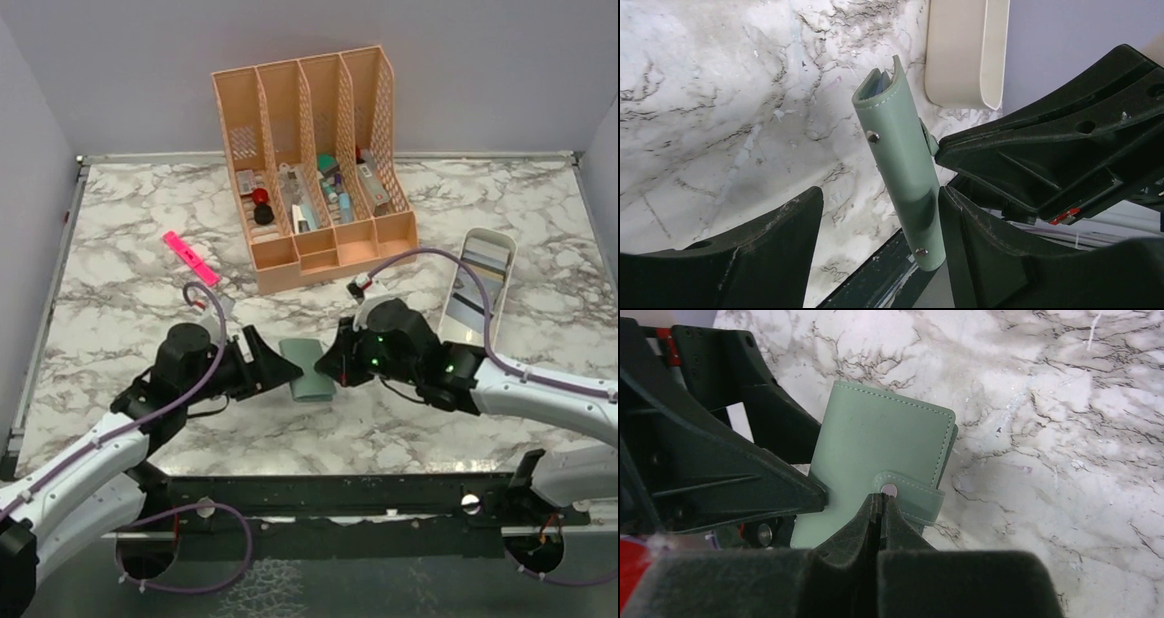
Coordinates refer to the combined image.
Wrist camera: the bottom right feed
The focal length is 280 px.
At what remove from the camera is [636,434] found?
0.404 feet

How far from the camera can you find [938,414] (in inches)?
5.95

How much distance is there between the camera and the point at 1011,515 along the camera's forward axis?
0.22 metres

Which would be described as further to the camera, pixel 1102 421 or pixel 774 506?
pixel 1102 421

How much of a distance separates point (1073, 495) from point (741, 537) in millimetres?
423

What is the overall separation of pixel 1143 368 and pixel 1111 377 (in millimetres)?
17

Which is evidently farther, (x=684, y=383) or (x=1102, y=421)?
(x=1102, y=421)

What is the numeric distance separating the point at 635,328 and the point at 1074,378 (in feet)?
0.85

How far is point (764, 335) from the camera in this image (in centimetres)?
39.9

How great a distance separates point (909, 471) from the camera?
15.3cm

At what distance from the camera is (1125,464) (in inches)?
7.33

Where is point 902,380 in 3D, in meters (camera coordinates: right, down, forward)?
(0.009, -0.085, 0.278)

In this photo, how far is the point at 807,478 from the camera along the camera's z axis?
0.15m

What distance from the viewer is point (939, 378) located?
25.7 cm

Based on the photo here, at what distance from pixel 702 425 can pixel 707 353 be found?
0.252ft

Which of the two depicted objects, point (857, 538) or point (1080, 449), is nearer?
point (857, 538)

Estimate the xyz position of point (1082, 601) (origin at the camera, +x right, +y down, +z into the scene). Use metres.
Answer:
(0.135, 0.097, 0.197)
